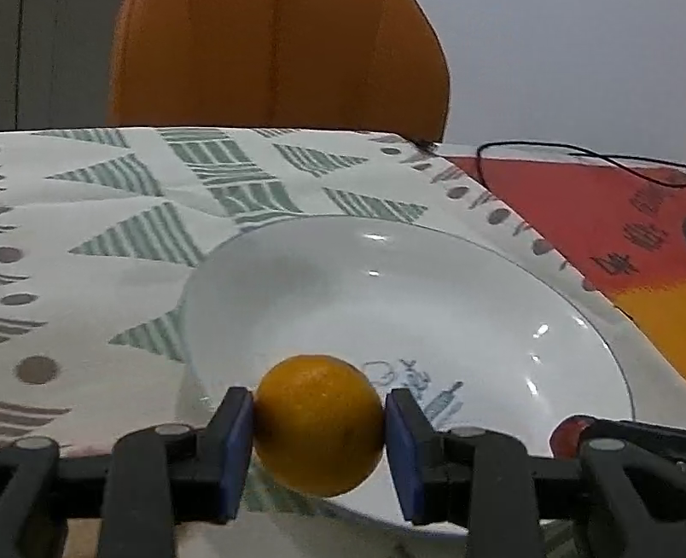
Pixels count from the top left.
Depth check: which is nearer the camera, pixel (x=21, y=342) or pixel (x=447, y=270)?
(A) pixel (x=447, y=270) (B) pixel (x=21, y=342)
B
Give me the direct distance from pixel (x=15, y=53) to pixel (x=441, y=30).
(A) 105.7 centimetres (B) 53.3 centimetres (C) 13.5 centimetres (D) 26.9 centimetres
A
Can you tell how far pixel (x=13, y=520) is from the camera?
(A) 4.5 centimetres (B) 6.9 centimetres (C) 10.5 centimetres (D) 16.1 centimetres
B
Is pixel (x=637, y=228) at a shallower depth than pixel (x=15, y=53)?
(A) Yes (B) No
A
Does pixel (x=441, y=30) lie farther from the camera than pixel (x=44, y=454)?
(A) No (B) Yes
B
How distant is pixel (x=447, y=270) from pixel (x=637, y=228)?
(A) 51.2 centimetres (B) 32.0 centimetres
B
